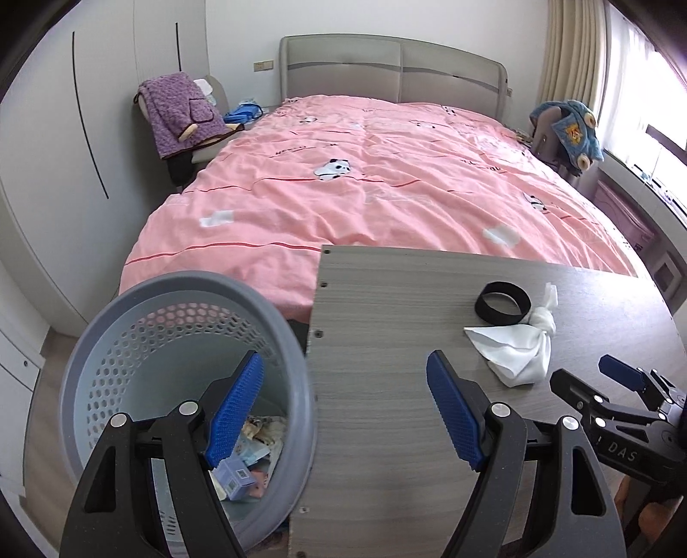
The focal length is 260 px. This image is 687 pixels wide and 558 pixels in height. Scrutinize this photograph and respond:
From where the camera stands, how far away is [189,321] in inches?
10.56

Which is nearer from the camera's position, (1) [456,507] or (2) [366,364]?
(1) [456,507]

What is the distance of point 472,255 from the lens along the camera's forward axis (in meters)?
0.297

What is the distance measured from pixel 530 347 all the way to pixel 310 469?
0.211 m

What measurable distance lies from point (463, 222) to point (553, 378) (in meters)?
0.404

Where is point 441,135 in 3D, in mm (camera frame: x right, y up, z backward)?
(414, 678, -937)

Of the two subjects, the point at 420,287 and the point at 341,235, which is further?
the point at 341,235

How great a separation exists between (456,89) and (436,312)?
2.239 m

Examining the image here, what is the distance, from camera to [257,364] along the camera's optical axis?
11.0 cm

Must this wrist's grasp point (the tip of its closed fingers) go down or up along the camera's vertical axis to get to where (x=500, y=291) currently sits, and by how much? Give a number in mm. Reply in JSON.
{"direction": "up", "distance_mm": 37}

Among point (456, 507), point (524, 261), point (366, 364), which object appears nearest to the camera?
point (456, 507)

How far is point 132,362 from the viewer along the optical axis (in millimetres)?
236

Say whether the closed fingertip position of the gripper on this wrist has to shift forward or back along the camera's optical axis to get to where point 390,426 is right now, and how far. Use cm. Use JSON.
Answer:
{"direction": "forward", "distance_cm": 4.5}

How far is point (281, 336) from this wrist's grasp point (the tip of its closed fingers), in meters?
0.076

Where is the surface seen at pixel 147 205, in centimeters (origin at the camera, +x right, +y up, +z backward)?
(-115.5, 51.5, -116.9)

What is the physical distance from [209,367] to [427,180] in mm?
583

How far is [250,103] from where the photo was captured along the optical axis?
1.626m

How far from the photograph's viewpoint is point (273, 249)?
41.4 cm

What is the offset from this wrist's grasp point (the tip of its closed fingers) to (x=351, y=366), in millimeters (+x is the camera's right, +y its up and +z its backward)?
(6, -24, -77)

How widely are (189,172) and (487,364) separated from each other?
1.439m

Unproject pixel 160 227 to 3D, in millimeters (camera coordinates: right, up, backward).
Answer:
(-414, 148, -478)

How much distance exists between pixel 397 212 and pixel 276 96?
2.000 m

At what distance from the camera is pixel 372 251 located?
0.970 ft

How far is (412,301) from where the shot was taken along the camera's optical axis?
25.1 cm

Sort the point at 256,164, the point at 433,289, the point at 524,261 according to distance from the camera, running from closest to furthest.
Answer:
the point at 433,289, the point at 524,261, the point at 256,164

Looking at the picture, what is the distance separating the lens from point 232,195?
533mm

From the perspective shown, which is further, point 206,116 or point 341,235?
point 206,116
